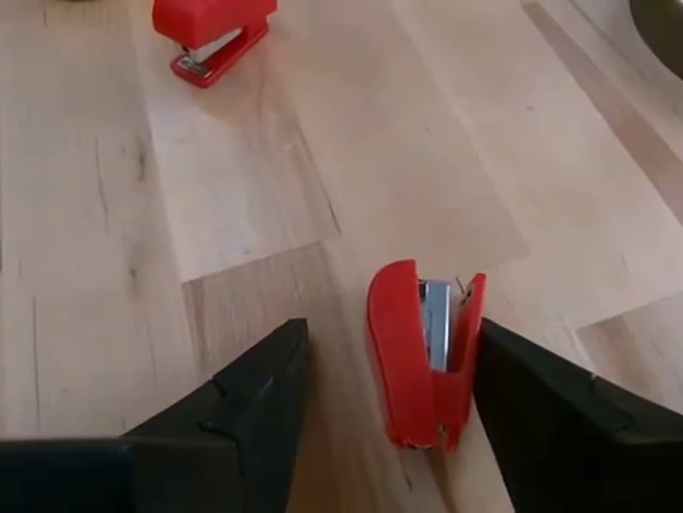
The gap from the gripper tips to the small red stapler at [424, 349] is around 1.6 cm.
